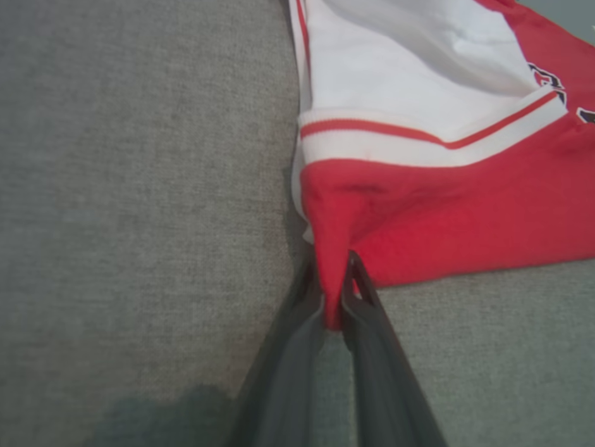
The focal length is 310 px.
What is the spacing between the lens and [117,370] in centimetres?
8.3

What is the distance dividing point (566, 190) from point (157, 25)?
8.33 inches

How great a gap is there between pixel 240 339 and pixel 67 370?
0.042 m

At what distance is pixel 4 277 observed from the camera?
84 mm

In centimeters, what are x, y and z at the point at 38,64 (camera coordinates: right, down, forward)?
(-8.3, -5.1, 10.8)

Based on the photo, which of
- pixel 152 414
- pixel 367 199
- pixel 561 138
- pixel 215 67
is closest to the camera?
pixel 152 414

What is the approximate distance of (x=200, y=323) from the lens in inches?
3.59

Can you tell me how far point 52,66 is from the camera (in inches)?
4.30

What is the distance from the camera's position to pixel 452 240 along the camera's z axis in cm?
12.1

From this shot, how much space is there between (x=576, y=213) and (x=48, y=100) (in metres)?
0.234

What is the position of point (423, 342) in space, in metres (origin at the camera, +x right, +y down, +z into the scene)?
(0.046, 0.043, 0.106)

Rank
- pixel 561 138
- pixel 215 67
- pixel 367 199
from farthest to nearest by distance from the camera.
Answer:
pixel 561 138 → pixel 215 67 → pixel 367 199

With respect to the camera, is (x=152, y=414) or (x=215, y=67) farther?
(x=215, y=67)

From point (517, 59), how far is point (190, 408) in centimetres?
21.0

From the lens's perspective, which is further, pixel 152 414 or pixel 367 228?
pixel 367 228

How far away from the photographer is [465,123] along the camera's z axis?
0.453 feet

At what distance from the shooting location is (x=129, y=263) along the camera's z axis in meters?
0.092

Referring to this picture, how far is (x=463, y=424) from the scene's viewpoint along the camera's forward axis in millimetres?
102

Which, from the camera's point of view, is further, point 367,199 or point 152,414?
point 367,199

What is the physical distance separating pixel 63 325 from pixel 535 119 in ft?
0.665

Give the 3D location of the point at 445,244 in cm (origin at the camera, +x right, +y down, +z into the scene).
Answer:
(6.0, 0.8, 12.0)

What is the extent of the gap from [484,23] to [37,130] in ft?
0.641

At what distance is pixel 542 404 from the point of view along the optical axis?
11.3 centimetres
